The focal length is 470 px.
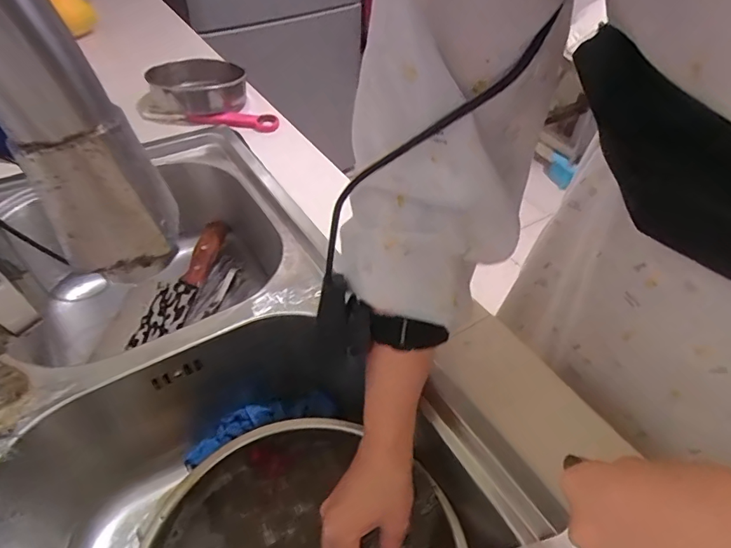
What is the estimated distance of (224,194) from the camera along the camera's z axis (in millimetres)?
696

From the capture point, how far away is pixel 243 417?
52.7 centimetres

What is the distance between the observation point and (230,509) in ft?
1.430

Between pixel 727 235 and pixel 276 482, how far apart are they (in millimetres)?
422

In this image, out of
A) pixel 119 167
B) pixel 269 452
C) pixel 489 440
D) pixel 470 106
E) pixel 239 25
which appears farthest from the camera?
pixel 239 25

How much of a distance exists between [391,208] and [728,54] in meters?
0.188

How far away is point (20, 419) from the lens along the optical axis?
372 millimetres

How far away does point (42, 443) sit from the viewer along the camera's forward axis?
1.280ft

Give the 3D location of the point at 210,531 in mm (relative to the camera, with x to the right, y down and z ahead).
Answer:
(-139, 231, 418)

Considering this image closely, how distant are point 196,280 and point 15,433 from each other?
29.7 cm

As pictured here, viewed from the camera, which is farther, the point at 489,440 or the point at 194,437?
the point at 194,437

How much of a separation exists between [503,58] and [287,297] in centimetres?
31.5

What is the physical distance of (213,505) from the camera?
0.435 m

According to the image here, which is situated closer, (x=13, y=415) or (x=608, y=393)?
(x=13, y=415)

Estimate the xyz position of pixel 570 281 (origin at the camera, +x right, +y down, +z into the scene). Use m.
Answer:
(0.195, 0.008, 0.443)

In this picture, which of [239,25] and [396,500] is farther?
[239,25]

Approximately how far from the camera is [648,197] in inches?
12.52

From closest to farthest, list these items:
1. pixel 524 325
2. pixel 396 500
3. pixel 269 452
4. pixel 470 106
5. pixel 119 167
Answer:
pixel 119 167, pixel 470 106, pixel 396 500, pixel 269 452, pixel 524 325

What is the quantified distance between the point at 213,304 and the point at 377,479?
1.199 ft

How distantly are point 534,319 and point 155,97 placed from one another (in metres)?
0.603

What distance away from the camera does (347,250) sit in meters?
0.350

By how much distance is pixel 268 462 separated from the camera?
468 mm

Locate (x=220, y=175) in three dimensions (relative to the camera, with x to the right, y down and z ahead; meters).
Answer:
(-0.209, -0.142, 0.668)
